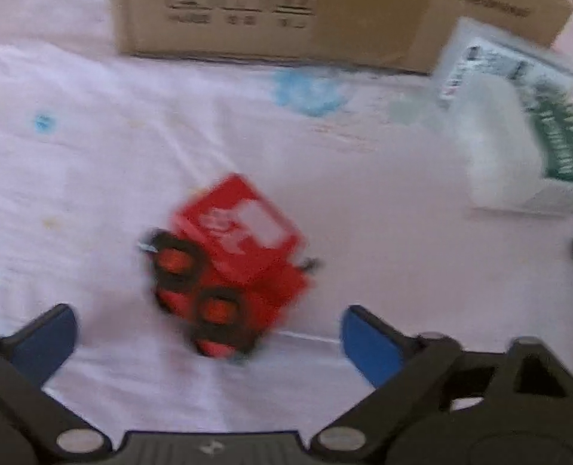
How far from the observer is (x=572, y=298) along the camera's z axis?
0.643ft

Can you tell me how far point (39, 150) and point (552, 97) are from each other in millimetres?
256

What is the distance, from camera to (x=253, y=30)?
0.197 m

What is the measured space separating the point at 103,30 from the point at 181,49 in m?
0.051

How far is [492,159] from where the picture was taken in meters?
0.183

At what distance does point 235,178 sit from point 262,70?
8.4 centimetres

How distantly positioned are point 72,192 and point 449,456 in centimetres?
16.4

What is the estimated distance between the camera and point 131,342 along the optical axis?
147mm

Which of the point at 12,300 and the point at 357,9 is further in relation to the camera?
the point at 357,9

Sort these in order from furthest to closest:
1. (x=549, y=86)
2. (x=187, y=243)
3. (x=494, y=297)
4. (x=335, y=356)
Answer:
(x=549, y=86), (x=494, y=297), (x=335, y=356), (x=187, y=243)

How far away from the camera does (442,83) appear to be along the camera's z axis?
22.2 centimetres

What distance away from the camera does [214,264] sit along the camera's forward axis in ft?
0.452

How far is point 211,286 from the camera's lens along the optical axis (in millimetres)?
133

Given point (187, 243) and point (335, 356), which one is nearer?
point (187, 243)

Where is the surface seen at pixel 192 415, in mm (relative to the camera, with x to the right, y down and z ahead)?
(-30, 63, 141)

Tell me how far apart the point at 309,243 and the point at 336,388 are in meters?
0.058

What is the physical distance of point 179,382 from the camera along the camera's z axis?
14.5 cm

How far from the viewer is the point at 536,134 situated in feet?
0.590

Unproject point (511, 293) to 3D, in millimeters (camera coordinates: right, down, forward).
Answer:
(107, 30, 189)

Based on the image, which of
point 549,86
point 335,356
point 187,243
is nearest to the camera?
point 187,243

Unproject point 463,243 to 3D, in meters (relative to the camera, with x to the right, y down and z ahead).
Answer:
(0.082, 0.006, 0.195)

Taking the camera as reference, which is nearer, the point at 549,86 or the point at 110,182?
the point at 110,182

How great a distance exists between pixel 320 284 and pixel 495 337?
0.084m
